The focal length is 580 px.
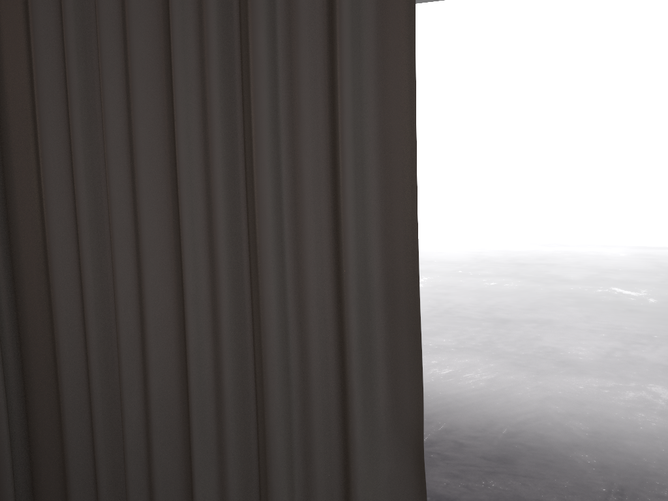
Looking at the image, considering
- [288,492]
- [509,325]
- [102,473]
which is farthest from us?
[509,325]

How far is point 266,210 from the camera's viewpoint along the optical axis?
0.68 meters

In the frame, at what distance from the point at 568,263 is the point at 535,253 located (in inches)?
24.7

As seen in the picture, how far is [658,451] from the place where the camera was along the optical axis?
2025mm

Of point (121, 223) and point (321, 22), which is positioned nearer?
point (321, 22)

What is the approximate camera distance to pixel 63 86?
31.9 inches

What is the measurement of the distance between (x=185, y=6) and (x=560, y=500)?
5.71 feet

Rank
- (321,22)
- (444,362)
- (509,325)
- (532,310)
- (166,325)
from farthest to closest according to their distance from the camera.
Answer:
(532,310)
(509,325)
(444,362)
(166,325)
(321,22)

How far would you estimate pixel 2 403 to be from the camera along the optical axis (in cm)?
90

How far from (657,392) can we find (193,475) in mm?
2417

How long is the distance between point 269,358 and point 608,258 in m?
5.92

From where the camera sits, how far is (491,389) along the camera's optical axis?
260 cm

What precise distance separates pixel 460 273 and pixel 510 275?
0.44m

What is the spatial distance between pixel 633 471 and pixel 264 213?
5.94 ft

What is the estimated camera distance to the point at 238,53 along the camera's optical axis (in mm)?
721

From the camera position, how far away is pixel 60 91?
811mm

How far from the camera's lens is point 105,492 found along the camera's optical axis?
0.85 metres

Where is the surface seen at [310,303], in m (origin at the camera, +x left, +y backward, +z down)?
(0.03, -0.70, 0.10)

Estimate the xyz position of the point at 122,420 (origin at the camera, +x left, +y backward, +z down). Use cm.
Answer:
(29, -79, 27)

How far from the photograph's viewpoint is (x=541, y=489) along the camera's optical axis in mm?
1802

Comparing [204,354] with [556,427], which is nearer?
[204,354]

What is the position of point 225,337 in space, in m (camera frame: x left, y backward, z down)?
(0.14, -0.74, 0.15)

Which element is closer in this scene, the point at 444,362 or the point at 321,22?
the point at 321,22
